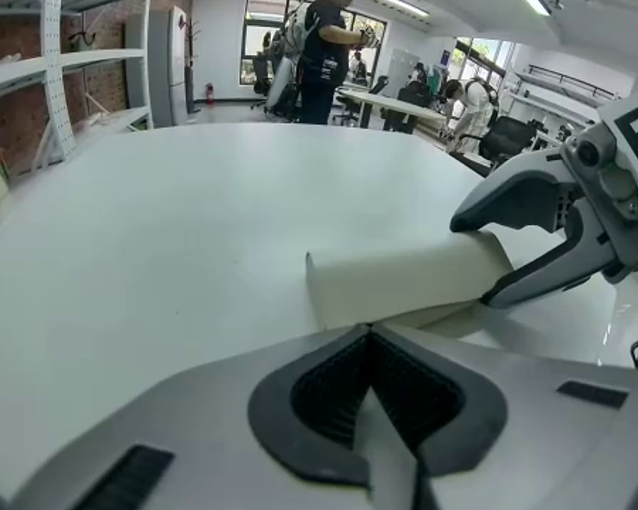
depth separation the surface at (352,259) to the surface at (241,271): 3.0 cm.
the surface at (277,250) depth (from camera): 17.5 cm.
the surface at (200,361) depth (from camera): 11.2 cm.
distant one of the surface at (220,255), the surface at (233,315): The surface at (220,255).
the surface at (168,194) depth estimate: 21.6 cm.
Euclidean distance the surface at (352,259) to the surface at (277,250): 7.2 cm.
